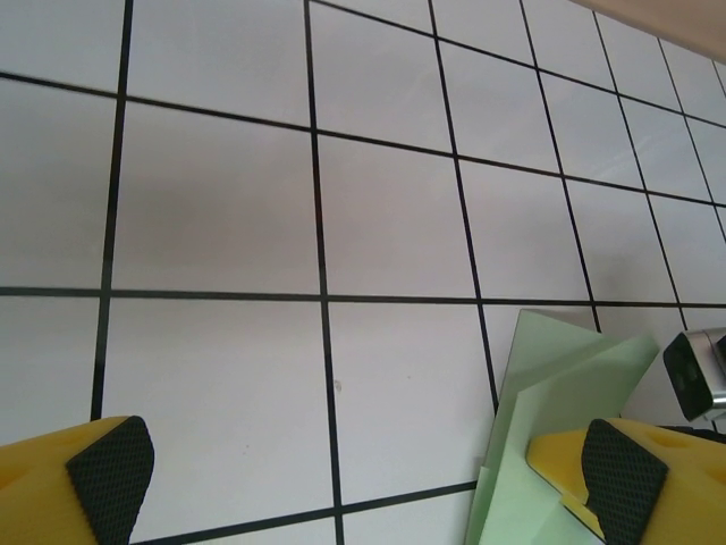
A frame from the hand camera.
[INFO] the surface at (99, 148) z distance from camera: 20.8 centimetres
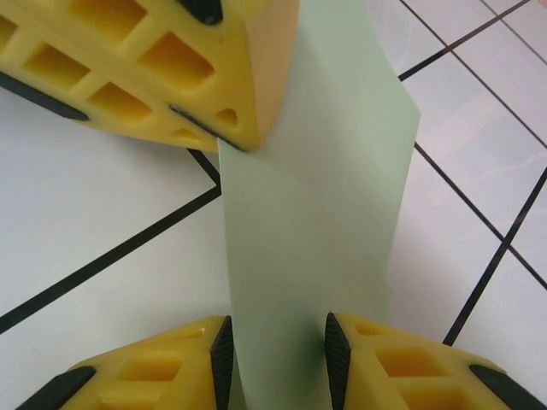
[INFO] the surface at (159, 55) z distance from camera: 5.2 centimetres
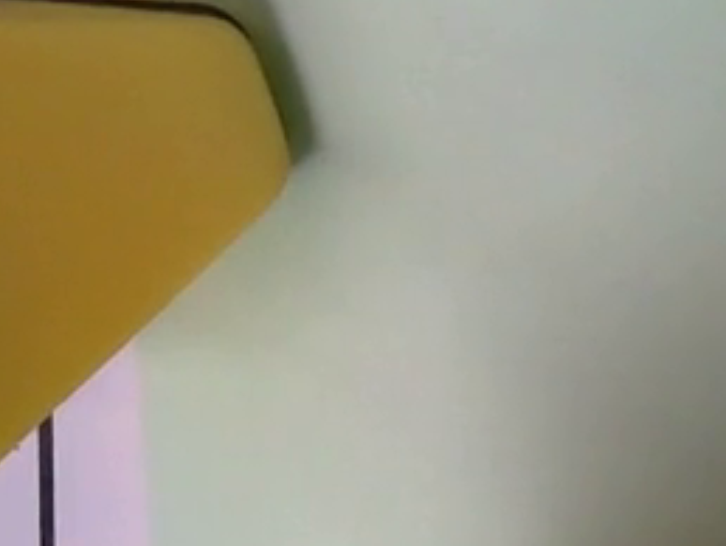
[INFO] the surface at (710, 136) z distance from camera: 7.2 centimetres
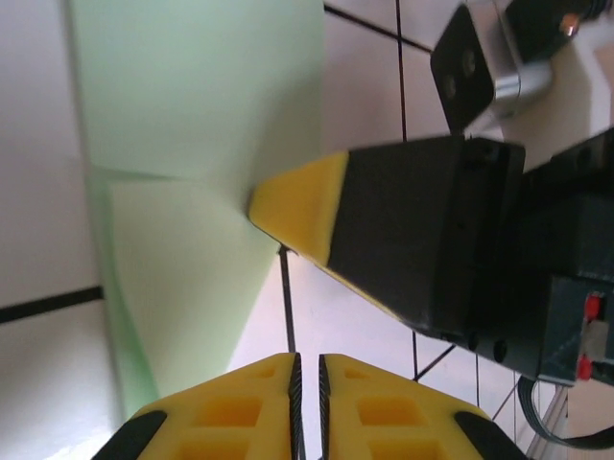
[INFO] the surface at (136, 154) z distance from camera: 10.8 centimetres
